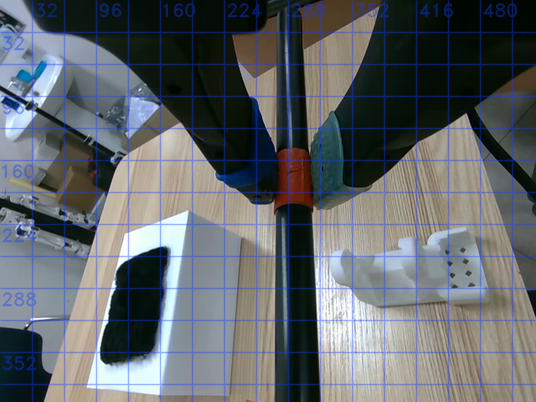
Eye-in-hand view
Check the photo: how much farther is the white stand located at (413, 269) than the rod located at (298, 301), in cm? 9.6 centimeters
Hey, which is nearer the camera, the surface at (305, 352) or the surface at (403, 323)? the surface at (305, 352)
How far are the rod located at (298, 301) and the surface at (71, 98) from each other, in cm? 236.4 centimeters
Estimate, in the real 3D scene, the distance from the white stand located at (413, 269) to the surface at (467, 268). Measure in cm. 5.4 centimeters
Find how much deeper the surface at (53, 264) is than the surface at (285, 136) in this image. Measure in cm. 158.5 centimeters
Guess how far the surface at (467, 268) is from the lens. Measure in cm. 21.9 centimeters
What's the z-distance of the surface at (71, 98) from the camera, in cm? 201.7 centimeters
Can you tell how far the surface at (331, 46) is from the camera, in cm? 41.6 centimeters
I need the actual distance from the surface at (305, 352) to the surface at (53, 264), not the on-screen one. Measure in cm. 198.5 centimeters
